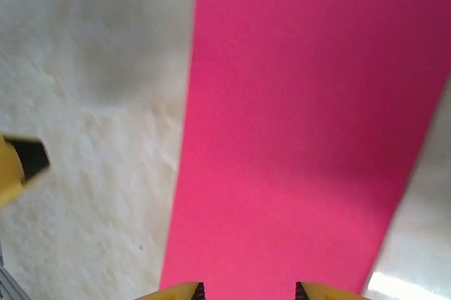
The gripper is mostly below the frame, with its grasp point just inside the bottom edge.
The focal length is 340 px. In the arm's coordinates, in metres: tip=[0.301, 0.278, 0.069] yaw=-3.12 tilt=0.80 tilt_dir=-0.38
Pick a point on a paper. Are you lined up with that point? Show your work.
Paper: pixel (324, 57)
Where the gripper would land, going straight down: (349, 240)
Error right in the picture ≈ -0.013 m
Error up in the picture ≈ 0.071 m
Picture right, in the arm's axes = (cos(yaw), sin(yaw)) = (cos(-3.12), sin(-3.12)) = (-1.000, -0.022)
Picture up, in the arm's axes = (-sin(yaw), cos(yaw)) = (0.022, -1.000)
Move = error right × picture right + error up × picture up = -0.013 × (-1.000, -0.022) + 0.071 × (0.022, -1.000) = (0.015, -0.071) m
Goal = tip + move = (0.301, 0.278) + (0.015, -0.071) = (0.316, 0.207) m
Distance to move = √(0.015² + (-0.071)²) = 0.073 m
Lined up (within 0.02 m)? 0.073 ≥ 0.02, so no
